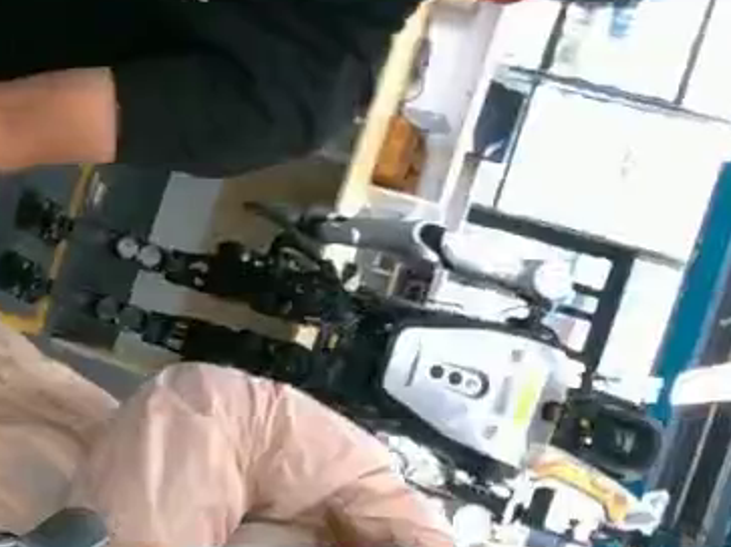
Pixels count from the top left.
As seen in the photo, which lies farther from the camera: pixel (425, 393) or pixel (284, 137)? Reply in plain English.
Pixel (425, 393) is farther.
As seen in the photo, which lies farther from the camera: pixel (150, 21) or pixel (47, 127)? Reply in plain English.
Pixel (150, 21) is farther.
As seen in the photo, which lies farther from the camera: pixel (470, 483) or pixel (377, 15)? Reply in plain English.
Pixel (470, 483) is farther.
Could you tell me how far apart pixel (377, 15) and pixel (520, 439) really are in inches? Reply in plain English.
Close to 57.2 inches.
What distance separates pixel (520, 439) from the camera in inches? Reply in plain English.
Around 80.6 inches.
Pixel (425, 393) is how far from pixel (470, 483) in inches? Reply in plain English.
Roughly 9.9 inches.
